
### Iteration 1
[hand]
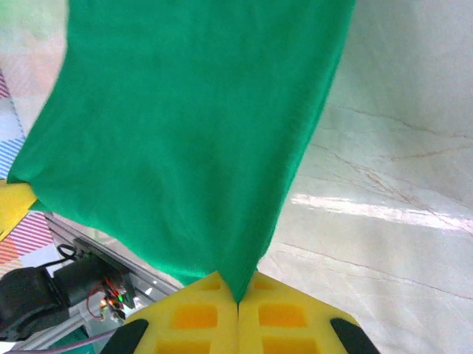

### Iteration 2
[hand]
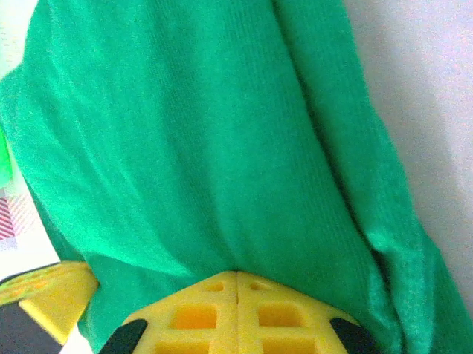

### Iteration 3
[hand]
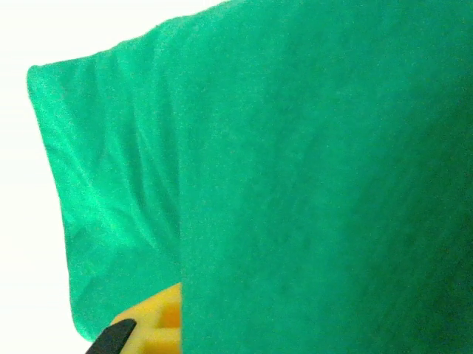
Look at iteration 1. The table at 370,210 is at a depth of 0.14m.
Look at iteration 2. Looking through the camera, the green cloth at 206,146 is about 0.09m away.
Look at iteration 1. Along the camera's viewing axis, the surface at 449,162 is 0.11m out.
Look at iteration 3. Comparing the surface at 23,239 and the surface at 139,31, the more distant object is the surface at 23,239.
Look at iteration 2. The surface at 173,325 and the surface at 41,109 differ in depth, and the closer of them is the surface at 173,325.
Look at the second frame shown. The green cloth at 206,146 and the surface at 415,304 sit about 0.07m from each other.
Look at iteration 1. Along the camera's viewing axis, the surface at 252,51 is 0.15m out.
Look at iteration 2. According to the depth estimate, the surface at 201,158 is 0.09m from the camera.
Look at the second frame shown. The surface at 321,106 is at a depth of 0.07m.
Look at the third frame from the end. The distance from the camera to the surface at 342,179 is 0.15m.
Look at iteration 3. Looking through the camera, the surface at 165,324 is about 0.06m away.
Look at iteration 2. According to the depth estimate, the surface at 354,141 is 0.07m from the camera.
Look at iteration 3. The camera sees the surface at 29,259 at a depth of 0.28m.
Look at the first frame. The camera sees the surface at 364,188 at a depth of 0.14m.
